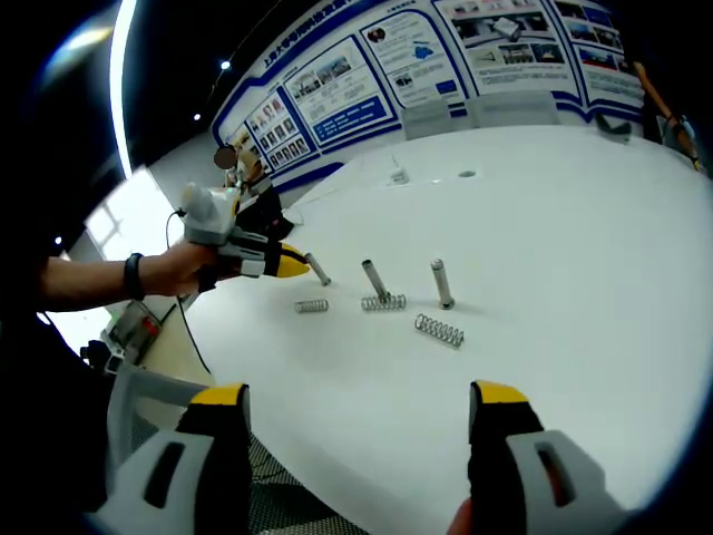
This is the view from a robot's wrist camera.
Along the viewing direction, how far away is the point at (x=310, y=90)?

The depth is 203 centimetres.

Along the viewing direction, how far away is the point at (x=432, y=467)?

The depth is 12 centimetres.

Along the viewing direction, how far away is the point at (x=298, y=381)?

The depth is 24 centimetres.

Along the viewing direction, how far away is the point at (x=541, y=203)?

The depth is 28 centimetres.

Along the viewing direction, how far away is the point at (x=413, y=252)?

The depth is 33 centimetres.

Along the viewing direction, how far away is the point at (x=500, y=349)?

The depth is 17 centimetres.

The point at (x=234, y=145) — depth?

333 centimetres.

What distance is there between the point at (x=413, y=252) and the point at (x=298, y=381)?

It's about 23 centimetres.

